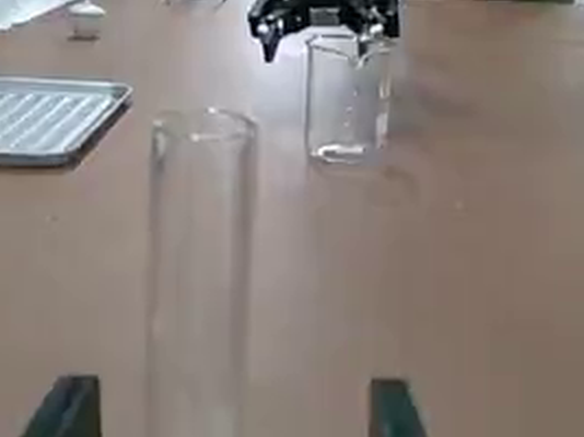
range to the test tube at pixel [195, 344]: 159 mm
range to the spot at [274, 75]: 1003 mm
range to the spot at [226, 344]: 162 mm
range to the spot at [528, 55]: 1215 mm
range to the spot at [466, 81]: 1031 mm
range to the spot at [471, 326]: 456 mm
